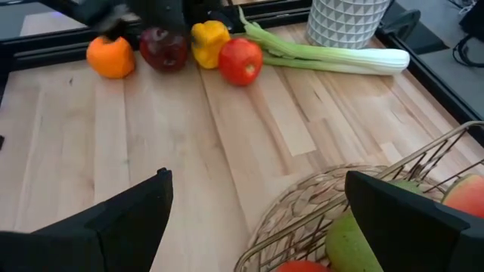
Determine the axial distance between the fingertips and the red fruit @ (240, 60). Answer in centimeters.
30.9 cm
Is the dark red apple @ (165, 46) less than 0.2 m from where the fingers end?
nope
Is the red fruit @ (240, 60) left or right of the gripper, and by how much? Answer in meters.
0.010 m left
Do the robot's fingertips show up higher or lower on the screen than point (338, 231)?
higher
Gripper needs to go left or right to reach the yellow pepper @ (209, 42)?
left
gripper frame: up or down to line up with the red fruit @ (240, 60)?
up
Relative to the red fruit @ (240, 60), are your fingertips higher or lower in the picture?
lower
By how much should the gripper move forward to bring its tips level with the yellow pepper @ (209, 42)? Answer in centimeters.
34.8 cm
